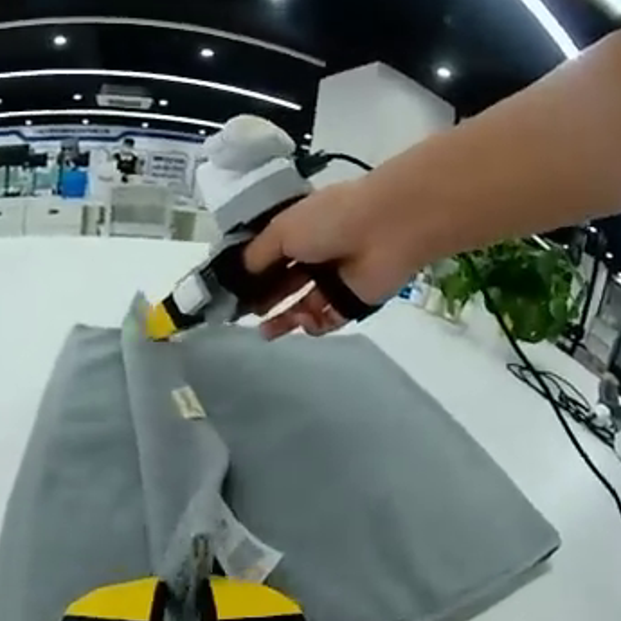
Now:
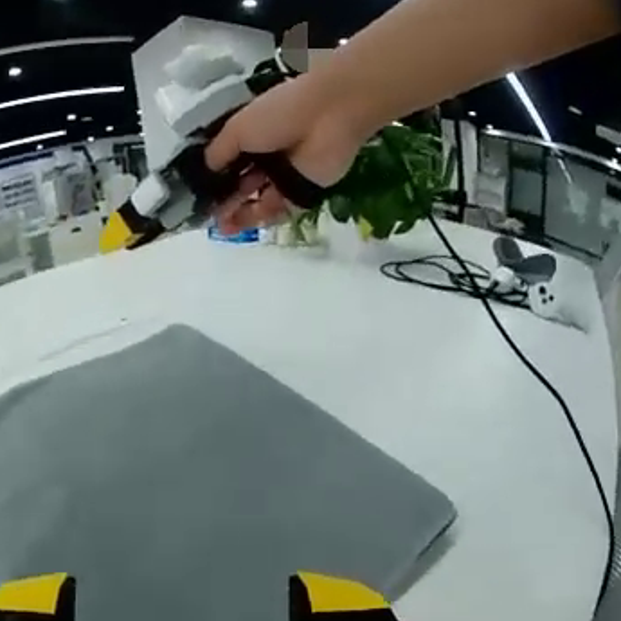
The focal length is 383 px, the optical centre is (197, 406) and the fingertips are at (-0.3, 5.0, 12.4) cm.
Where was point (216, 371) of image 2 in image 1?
[390, 383]
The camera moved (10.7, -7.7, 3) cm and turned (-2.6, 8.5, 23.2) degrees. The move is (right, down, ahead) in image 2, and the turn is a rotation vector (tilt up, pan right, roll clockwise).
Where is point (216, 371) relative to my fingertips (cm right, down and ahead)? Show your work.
In image 1: (390, 383)
Lens distortion: too large to triangulate
Depth ≈ 36.7 cm
Right of the camera = (x − centre x) × depth / focal length = (216 − 197) × 36.7 / 383 = 1.8 cm
Down from the camera = (y − centre y) × depth / focal length = (371 − 406) × 36.7 / 383 = -3.4 cm
From the fingertips = (right, down, depth) − fingertips = (1.8, -3.4, 36.7) − (-0.3, 5.0, 12.4) = (2.1, -8.4, 24.3) cm
Would closing now pinch that exact spot? no
